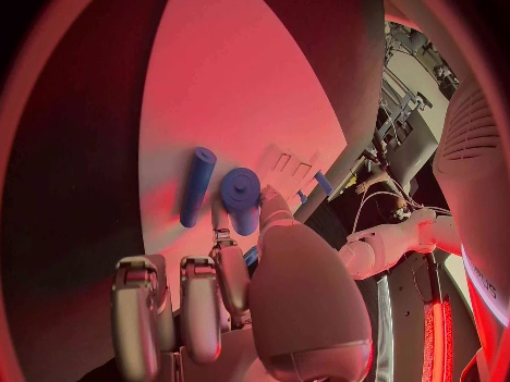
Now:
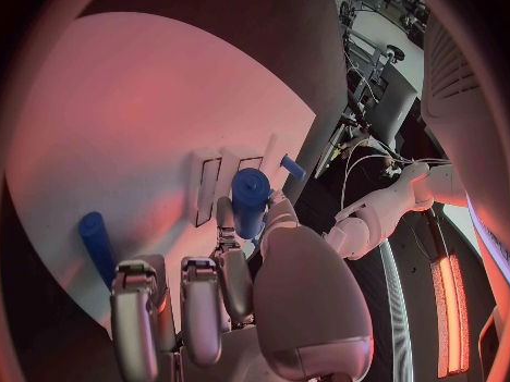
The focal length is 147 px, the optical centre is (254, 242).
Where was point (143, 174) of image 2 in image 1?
[242, 141]
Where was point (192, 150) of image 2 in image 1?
[273, 141]
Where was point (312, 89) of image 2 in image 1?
[350, 123]
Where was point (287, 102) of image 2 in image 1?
[332, 129]
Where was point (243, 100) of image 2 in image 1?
[310, 119]
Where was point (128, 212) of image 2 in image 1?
[219, 164]
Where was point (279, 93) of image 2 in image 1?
[330, 120]
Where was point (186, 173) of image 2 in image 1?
[263, 156]
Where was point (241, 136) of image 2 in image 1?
[300, 144]
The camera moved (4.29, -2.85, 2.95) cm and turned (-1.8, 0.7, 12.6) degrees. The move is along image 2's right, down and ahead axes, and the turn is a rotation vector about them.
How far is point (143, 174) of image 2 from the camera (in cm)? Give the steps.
Match in image 1: (242, 141)
Lens distortion: too large to triangulate
Depth ≈ 6.9 cm
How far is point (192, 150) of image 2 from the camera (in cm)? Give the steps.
Match in image 1: (273, 141)
Lens distortion: too large to triangulate
Depth ≈ 9.1 cm
